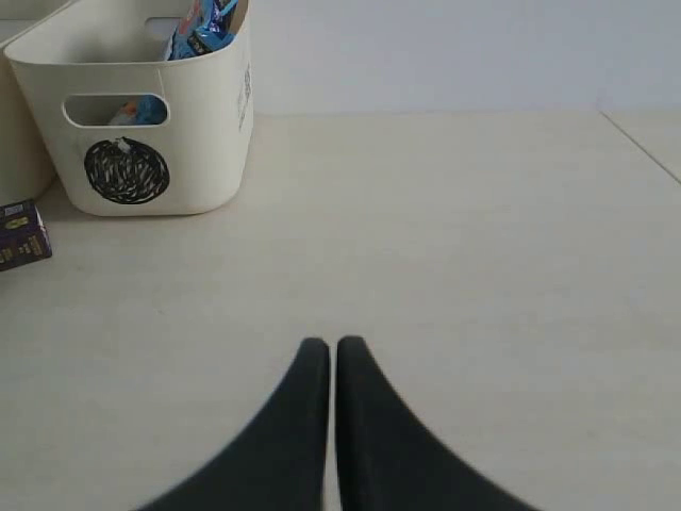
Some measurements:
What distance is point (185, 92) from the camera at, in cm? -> 39.9 cm
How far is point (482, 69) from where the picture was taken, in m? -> 0.636 m
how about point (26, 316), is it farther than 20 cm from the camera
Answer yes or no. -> yes
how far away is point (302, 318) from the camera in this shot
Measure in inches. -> 14.6 in
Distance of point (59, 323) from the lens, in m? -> 0.368 m
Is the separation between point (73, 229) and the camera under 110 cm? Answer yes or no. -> yes
